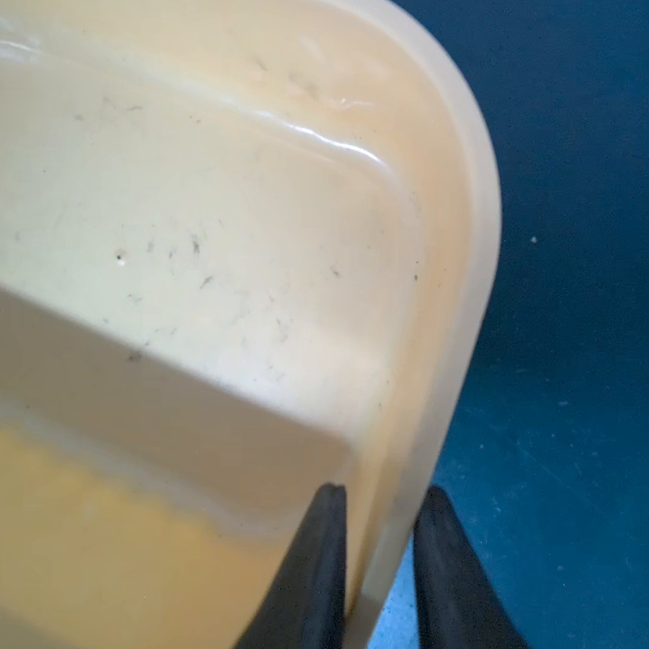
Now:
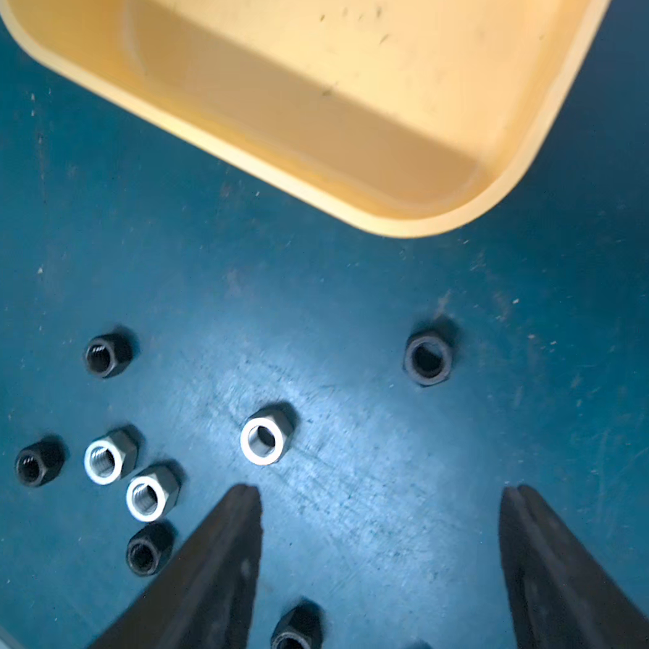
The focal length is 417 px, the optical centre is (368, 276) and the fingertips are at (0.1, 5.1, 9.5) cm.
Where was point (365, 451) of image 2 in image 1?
out of view
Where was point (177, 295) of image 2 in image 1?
out of view
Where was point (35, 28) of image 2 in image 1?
out of view
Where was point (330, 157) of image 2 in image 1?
[145, 448]
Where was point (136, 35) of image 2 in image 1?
out of view
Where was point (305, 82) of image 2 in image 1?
[103, 342]
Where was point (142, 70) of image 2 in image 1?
out of view
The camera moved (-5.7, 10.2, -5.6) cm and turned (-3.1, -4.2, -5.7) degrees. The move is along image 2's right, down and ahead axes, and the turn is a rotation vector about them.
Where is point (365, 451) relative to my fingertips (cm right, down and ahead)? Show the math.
Same point in image 1: out of view, so can't triangulate
Estimated depth: about 22.0 cm
Right of the camera: about -0.2 cm
Down from the camera: about 8.7 cm
From the fingertips = (right, down, depth) - fingertips = (-0.2, 8.7, 22.0) - (0.1, 5.1, 9.5) = (-0.3, 3.6, 12.5) cm
Would the fingertips close on that exact spot? no
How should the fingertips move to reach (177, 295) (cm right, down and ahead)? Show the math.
Same point in image 1: out of view, so can't triangulate
Estimated depth: about 23.9 cm
Right of the camera = (x - centre x) * depth / focal length = (177 - 368) * 23.9 / 417 = -10.9 cm
Down from the camera = (y - centre y) * depth / focal length = (295 - 276) * 23.9 / 417 = 1.1 cm
From the fingertips = (right, down, depth) - fingertips = (-10.9, 1.1, 23.9) - (0.1, 5.1, 9.5) = (-11.0, -4.0, 14.4) cm
Would the fingertips close on that exact spot? no
